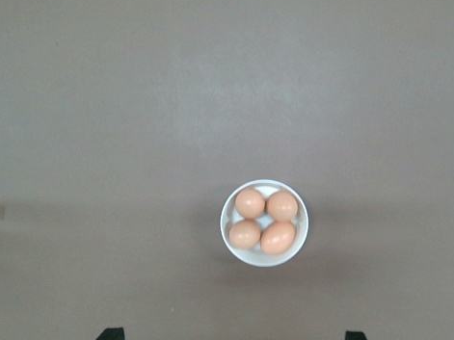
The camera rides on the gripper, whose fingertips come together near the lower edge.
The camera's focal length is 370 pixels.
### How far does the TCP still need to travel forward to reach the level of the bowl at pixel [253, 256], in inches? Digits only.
13.7

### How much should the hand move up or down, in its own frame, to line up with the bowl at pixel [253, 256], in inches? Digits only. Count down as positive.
2.2

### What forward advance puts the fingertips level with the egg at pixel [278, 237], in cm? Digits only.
33.3

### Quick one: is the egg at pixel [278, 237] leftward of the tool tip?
no

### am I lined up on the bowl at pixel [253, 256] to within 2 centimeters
no

